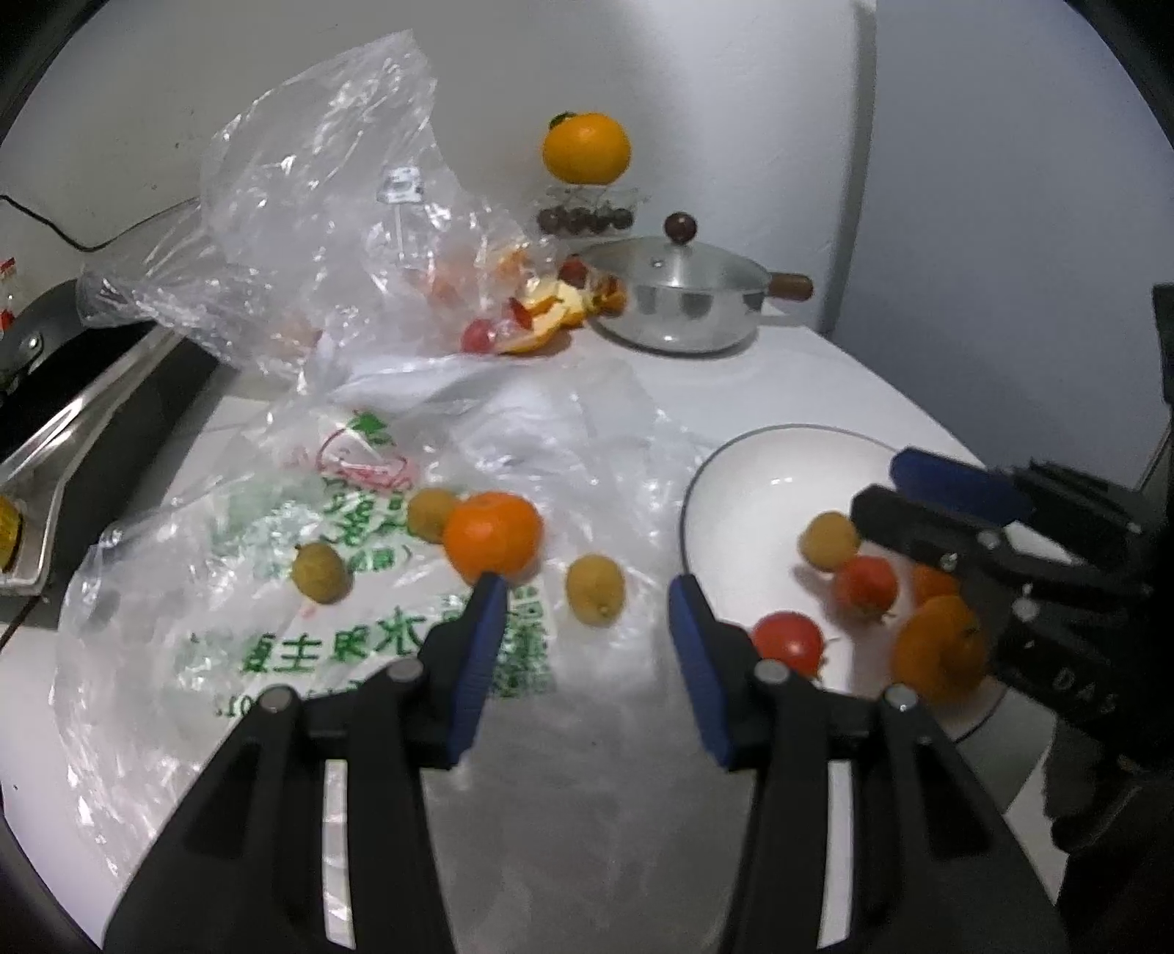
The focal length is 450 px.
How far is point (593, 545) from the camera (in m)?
0.188
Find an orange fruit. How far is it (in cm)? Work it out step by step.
Position in the image: (491, 531)
Edges: (442, 540), (542, 533)
Size in the image = √((542 - 442)² + (540 - 533)²) = 100 px
Real size ≈ 3.9 cm
Distance from the camera = focal length × real size / size in the image = 450 × 3.9 / 100 = 17.6 cm
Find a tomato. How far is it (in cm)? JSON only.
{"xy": [789, 637], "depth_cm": 13.2}
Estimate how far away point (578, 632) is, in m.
0.166
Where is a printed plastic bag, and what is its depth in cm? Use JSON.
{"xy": [585, 826], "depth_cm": 10.9}
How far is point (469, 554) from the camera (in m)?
0.161
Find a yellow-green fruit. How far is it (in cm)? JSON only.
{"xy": [320, 574], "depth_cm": 15.9}
